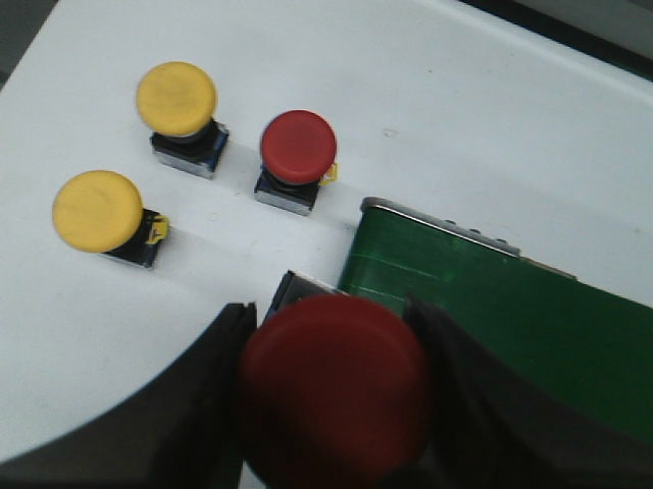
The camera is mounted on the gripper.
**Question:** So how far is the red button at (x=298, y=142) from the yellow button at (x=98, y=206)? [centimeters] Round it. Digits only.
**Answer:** 10

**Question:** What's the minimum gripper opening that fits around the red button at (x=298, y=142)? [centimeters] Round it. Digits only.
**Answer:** 4

